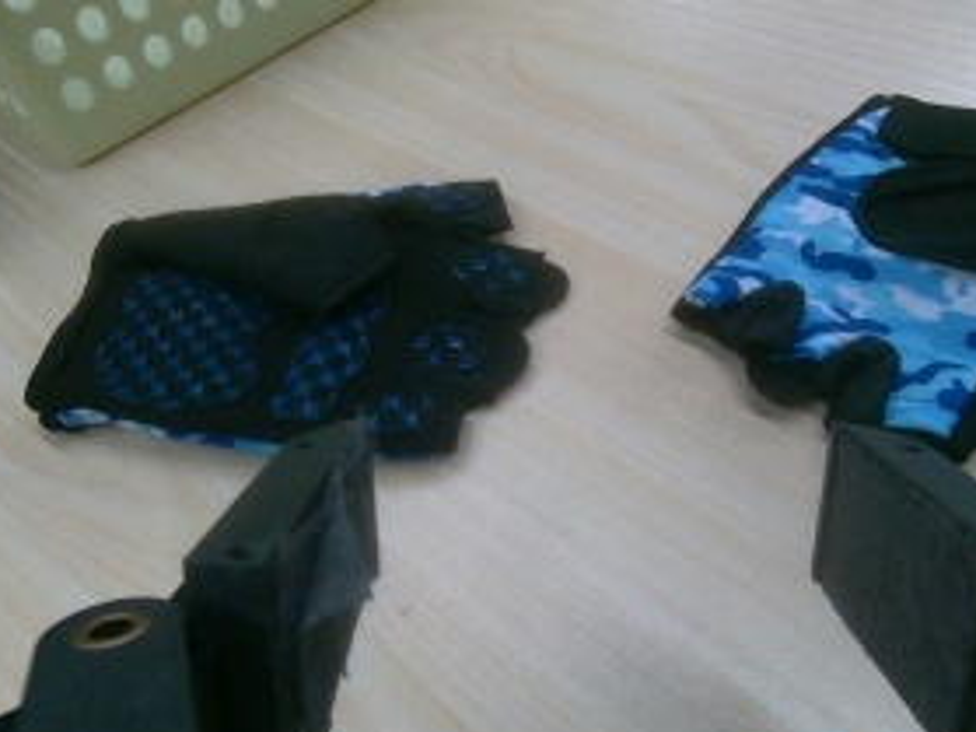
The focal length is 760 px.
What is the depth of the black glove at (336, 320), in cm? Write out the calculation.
Real size ≈ 12.0 cm
Edges: (64, 320), (536, 320)
Size in pixels = 536 − 64 = 472 px
Depth = focal length × real size ÷ size in pixels = 760 × 12.0 ÷ 472 = 19.3 cm
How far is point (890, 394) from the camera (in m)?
0.160
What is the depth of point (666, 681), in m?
0.137
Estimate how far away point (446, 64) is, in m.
0.271
